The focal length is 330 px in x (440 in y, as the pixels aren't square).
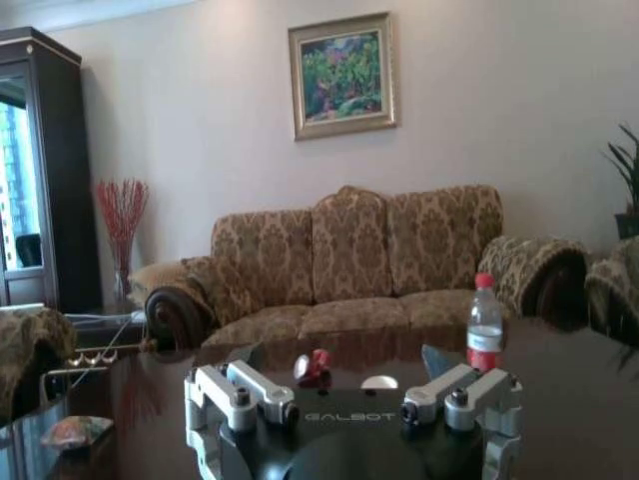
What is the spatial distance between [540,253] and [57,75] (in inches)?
132.17

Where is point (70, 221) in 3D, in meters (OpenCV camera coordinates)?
(-1.970, -0.140, 2.506)

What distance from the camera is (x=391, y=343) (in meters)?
1.085

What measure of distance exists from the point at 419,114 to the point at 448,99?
226mm

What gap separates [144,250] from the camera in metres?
2.710

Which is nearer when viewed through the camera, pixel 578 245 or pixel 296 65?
pixel 578 245

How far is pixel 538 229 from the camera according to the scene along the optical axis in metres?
2.373

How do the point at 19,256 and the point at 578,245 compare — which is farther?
the point at 19,256

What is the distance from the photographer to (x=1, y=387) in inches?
47.17

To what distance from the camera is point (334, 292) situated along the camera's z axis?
7.154 feet

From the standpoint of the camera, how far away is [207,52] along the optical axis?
2.601 meters

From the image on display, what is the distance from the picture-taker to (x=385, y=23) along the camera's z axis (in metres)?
2.422

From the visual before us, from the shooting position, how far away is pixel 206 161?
8.630 feet

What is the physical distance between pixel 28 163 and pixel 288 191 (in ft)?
6.304

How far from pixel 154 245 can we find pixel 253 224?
0.994 m

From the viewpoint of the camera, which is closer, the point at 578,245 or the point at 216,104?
the point at 578,245

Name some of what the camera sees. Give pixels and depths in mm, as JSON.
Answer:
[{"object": "bottle", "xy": [483, 324], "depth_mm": 655}]

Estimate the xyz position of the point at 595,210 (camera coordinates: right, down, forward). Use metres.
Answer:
(1.986, -0.190, 2.337)
